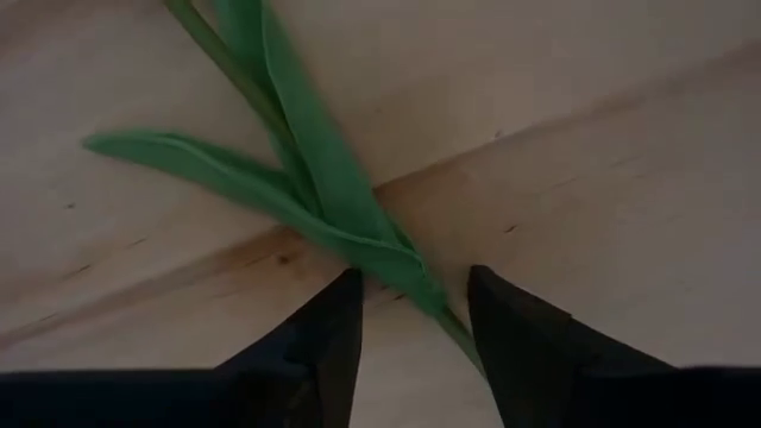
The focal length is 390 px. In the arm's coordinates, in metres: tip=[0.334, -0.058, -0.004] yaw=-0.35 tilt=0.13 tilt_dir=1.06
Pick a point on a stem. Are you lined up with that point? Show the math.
Stem: pixel (404, 264)
Where the gripper would land: (418, 284)
Offset right in the picture ≈ -0.005 m
Offset up in the picture ≈ 0.007 m
Picture right, in the arm's axes = (cos(yaw), sin(yaw)) = (cos(-0.35), sin(-0.35)) = (0.939, -0.343)
Picture up, in the arm's axes = (-sin(yaw), cos(yaw)) = (0.343, 0.939)
Move = offset right * picture right + offset up * picture up = -0.005 * (0.939, -0.343) + 0.007 * (0.343, 0.939) = (-0.002, 0.008) m
New position = tip + move = (0.334, -0.058) + (-0.002, 0.008) = (0.332, -0.050) m
Length of the move = sqrt((-0.002)^2 + 0.008^2) = 0.008 m
Lined up (within 0.02 m)? 0.008 < 0.02, so yes
